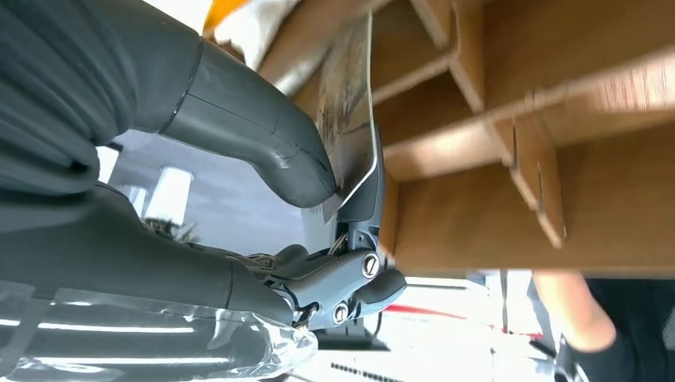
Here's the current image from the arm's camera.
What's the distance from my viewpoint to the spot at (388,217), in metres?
0.255 m
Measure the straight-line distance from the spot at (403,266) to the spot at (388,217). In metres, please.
0.035 m
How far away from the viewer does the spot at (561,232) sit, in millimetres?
180 mm
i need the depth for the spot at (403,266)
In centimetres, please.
24.6 cm
